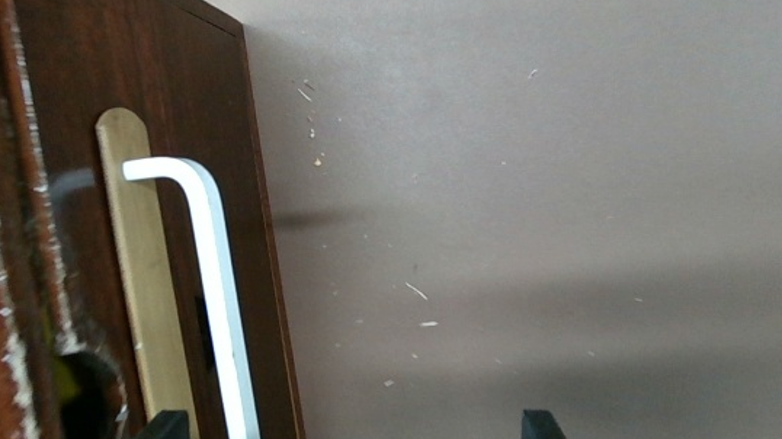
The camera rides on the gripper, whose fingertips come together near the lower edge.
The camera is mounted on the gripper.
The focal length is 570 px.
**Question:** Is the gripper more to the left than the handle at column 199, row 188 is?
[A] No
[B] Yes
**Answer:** A

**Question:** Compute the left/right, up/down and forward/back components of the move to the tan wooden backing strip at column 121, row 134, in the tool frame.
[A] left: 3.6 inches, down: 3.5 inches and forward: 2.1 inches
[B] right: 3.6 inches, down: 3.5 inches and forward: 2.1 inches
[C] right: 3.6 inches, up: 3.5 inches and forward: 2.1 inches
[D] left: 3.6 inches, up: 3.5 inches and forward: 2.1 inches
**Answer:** D

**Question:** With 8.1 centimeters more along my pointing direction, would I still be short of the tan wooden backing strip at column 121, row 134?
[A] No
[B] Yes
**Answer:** A

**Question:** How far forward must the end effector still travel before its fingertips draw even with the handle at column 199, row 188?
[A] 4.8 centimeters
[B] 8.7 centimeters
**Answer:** A

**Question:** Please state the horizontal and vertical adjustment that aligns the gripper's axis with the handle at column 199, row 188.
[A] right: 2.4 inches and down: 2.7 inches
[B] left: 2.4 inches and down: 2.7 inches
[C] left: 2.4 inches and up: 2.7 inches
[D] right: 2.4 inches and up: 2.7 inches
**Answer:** C

